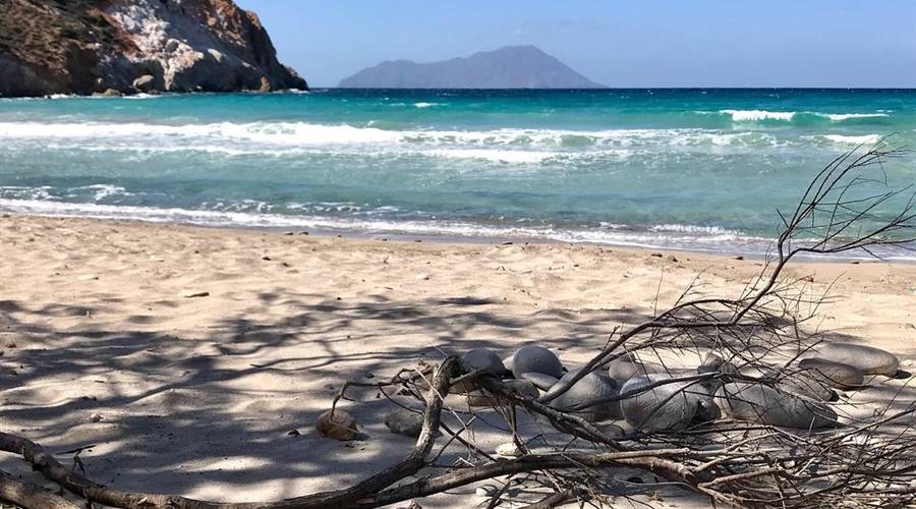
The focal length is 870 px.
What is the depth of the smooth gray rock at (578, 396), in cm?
315.2
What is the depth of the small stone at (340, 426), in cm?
293.6
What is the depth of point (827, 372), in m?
3.57
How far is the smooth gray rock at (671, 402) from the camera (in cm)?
292.4
